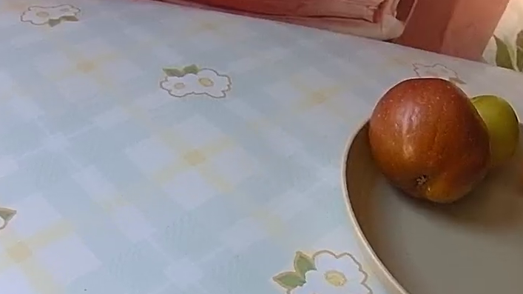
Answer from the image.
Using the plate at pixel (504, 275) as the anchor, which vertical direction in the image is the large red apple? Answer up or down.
up
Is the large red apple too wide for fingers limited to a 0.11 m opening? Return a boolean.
false
